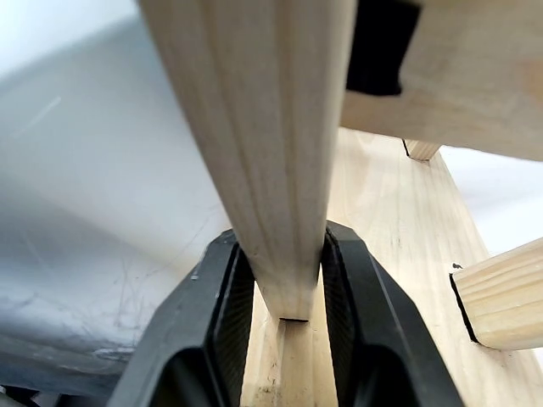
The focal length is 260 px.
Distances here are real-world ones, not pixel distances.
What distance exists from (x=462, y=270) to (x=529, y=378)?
0.197ft

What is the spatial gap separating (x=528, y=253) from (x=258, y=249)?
0.133m

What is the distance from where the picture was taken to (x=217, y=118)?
1.80 inches

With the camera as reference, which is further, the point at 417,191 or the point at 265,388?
the point at 417,191

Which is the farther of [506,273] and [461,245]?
[461,245]

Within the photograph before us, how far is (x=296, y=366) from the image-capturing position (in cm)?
10.8

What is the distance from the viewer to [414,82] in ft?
0.152

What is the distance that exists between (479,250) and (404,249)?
5.4 cm

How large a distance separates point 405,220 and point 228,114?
0.587ft

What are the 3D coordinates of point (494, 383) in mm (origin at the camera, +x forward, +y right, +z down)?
(123, 104, 82)

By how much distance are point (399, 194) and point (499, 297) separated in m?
0.100

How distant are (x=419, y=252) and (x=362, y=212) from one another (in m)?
0.046

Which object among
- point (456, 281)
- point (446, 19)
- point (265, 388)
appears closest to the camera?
point (446, 19)

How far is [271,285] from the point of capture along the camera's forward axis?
0.287 ft

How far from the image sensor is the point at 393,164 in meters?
0.239

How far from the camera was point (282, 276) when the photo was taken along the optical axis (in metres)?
0.081

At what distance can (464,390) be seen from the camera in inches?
4.71

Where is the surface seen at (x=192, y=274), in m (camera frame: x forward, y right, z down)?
(0.066, -0.023, 0.015)

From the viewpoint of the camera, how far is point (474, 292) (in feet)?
0.468

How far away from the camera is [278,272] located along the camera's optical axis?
79 mm

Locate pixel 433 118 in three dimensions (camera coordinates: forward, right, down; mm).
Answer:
(52, 31, -20)

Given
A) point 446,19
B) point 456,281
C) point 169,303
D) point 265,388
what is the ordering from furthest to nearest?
point 456,281 > point 265,388 > point 169,303 > point 446,19
